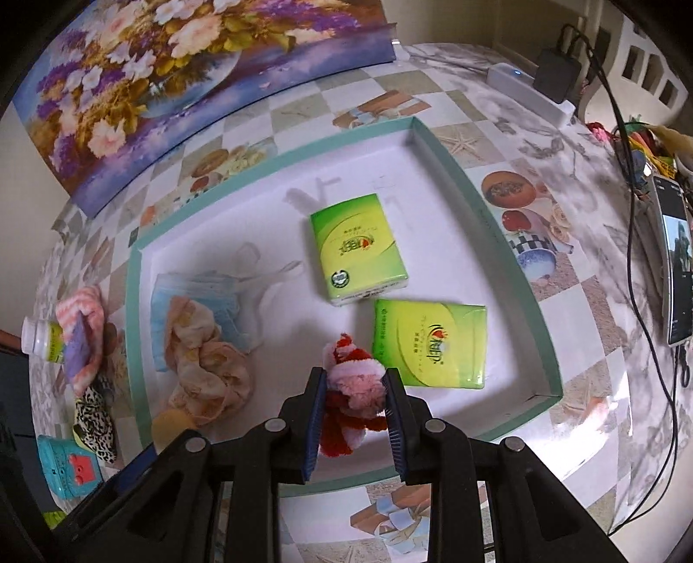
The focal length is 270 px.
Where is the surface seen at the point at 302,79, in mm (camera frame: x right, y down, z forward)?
(-64, -299, 255)

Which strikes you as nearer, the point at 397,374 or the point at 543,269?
the point at 397,374

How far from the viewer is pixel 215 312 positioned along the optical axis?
0.542 feet

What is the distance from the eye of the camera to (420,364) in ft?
0.428

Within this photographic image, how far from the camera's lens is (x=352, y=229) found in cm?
15.6

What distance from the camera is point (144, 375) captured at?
17.4cm

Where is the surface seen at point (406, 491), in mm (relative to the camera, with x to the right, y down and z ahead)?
(35, 117, 136)

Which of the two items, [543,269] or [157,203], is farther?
[157,203]

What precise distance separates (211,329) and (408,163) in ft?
0.628

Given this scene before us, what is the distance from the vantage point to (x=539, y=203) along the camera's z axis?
0.550ft

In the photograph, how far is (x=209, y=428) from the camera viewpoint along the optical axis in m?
0.164

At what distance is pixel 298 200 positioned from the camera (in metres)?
0.199

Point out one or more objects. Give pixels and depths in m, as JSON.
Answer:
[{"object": "small red-and-pink plush", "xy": [353, 388], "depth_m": 0.102}]

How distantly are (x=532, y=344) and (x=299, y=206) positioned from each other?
0.192 m

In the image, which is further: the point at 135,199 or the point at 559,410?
the point at 135,199

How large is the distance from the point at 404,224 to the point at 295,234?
0.263 feet

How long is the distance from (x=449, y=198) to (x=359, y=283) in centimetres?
9.9

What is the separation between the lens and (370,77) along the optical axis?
238 mm
